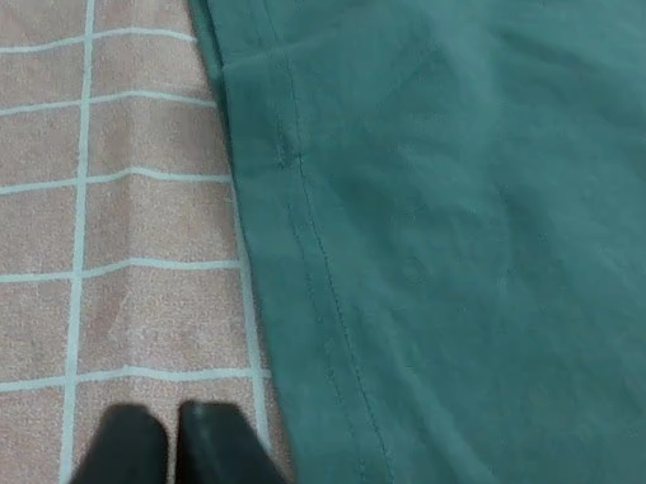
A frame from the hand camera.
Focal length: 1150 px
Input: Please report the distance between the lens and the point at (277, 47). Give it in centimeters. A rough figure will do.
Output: About 40 cm.
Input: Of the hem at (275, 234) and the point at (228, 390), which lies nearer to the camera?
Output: The point at (228, 390).
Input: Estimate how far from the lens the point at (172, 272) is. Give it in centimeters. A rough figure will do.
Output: About 32 cm.
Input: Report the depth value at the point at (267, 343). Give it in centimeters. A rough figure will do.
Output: About 30 cm.
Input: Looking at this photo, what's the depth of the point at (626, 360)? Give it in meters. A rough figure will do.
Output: About 0.30 m.
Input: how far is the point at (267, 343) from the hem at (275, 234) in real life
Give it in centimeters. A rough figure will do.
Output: About 4 cm.
